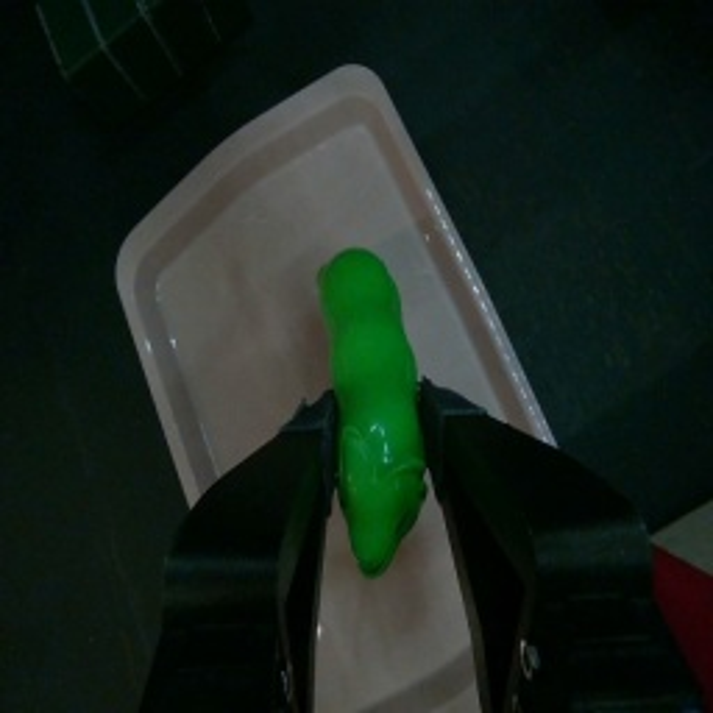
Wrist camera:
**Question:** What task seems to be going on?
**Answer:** A gripper seems to be picking up an object from a tray or placing it there.

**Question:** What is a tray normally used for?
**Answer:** It is normally used for holding or carrying things.

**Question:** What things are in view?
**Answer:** A green toy-like object, a pale pink tray, black gripper fingers, a dark block with a grid of lines and part of a red object are in view.

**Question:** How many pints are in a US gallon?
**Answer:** 8 pints

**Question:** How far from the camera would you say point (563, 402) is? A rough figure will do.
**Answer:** approx. 19 cm

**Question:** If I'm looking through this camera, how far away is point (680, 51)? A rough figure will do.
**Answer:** approx. 20 cm

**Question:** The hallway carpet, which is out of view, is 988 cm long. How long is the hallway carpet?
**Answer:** The hallway carpet is 988 cm long.

